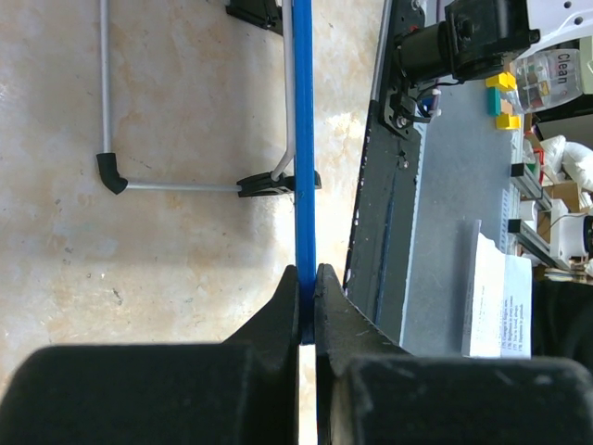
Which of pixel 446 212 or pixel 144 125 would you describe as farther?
pixel 446 212

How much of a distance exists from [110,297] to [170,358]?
243 mm

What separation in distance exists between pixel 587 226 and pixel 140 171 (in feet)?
3.464

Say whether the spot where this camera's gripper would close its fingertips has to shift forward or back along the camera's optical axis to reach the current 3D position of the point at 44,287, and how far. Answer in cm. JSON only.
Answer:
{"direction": "forward", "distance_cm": 7.6}

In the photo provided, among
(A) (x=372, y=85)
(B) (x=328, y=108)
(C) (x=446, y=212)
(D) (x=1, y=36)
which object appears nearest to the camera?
(D) (x=1, y=36)

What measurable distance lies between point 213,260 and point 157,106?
0.385 ft

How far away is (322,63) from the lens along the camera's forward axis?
1.338ft

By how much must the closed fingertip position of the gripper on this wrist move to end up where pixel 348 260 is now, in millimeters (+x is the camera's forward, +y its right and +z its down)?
(279, 51, 22)

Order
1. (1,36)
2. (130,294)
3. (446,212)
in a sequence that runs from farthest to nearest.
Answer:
1. (446,212)
2. (130,294)
3. (1,36)

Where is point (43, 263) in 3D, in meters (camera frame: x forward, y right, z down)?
(0.225, -0.141, 0.023)

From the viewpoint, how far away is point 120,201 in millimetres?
257

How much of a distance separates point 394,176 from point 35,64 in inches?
14.93

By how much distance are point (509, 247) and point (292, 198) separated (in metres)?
0.623

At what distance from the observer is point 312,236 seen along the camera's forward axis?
13.4 cm

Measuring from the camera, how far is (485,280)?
0.657 metres

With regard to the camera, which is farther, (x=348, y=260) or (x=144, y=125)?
(x=348, y=260)

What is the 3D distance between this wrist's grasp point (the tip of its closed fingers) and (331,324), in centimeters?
6.0

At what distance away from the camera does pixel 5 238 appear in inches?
8.38

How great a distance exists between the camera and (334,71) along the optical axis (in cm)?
42.1

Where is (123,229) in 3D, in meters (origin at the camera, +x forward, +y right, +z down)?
(0.258, -0.110, 0.004)

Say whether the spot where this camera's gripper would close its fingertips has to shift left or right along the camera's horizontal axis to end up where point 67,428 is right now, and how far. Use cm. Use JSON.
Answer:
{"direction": "left", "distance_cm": 2.2}

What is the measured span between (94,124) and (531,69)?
85.9 centimetres

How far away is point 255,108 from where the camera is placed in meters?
0.340

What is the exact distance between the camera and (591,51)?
2.336ft

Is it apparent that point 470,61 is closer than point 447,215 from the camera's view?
Yes

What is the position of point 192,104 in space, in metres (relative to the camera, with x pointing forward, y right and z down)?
(0.296, -0.076, -0.087)

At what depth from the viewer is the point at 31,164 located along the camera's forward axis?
0.222 meters
